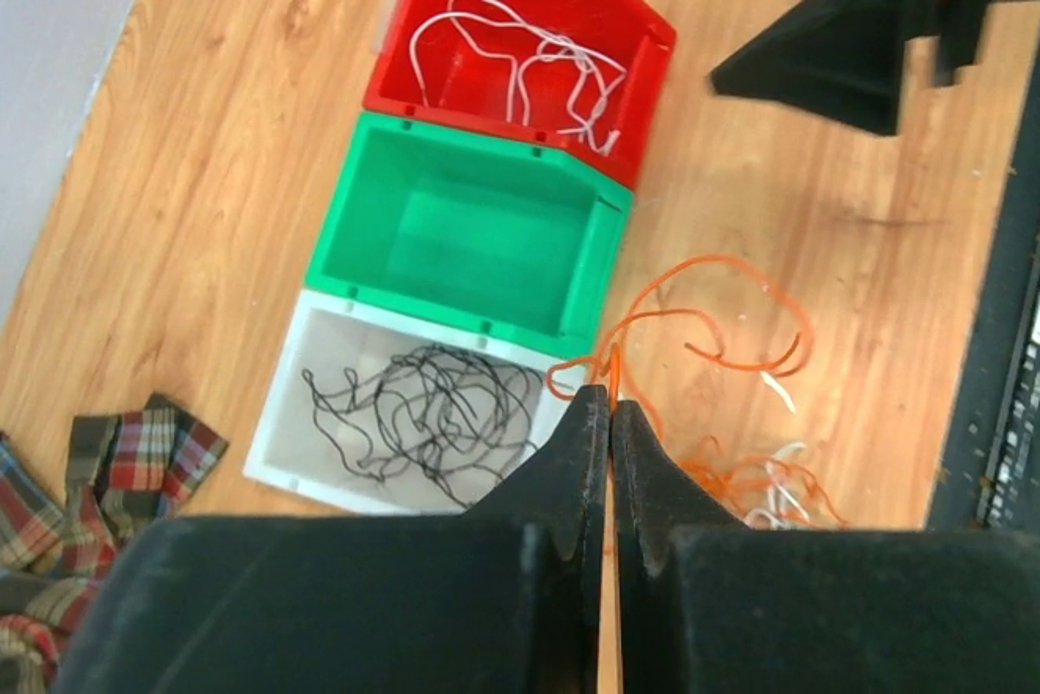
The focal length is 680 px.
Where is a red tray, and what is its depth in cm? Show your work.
Pixel: (571, 2)
Opposite edges: (394, 14), (660, 94)
Size in the image = √((660 − 394)² + (94 − 14)²) = 278 px
Actual size ≈ 18.4 cm
Depth = focal length × actual size ÷ size in the image = 680 × 18.4 ÷ 278 = 45.0 cm
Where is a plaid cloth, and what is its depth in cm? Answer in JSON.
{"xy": [27, 551], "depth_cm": 48.4}
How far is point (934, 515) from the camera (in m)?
0.44
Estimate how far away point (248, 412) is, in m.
0.50
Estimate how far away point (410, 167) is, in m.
0.49
